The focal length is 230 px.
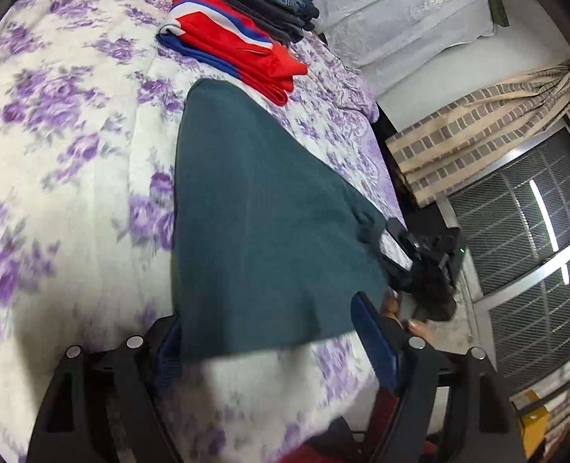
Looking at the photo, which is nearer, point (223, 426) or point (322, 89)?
point (223, 426)

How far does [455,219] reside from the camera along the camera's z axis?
860 mm

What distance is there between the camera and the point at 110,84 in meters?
0.101

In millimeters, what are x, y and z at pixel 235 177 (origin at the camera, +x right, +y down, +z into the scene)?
(-27, -29, 122)

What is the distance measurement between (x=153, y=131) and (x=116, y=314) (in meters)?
0.108

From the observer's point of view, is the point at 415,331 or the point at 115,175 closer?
the point at 115,175

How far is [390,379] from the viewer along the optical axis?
6.3cm

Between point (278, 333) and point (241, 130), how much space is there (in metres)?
0.127

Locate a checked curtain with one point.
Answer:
(469, 131)

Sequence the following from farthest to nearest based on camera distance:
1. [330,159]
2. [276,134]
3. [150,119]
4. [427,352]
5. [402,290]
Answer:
[330,159] > [402,290] > [276,134] > [150,119] > [427,352]

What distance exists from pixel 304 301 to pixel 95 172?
0.142 meters

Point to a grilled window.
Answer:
(526, 252)

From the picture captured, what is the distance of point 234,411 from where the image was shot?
0.278ft

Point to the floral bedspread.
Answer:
(69, 146)

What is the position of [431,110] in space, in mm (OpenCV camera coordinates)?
(687, -565, 824)

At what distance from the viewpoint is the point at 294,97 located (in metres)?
0.380

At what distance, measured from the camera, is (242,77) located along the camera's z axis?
0.799ft

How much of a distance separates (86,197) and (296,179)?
0.143m

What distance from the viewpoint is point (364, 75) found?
0.823 m

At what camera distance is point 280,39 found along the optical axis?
34.4cm
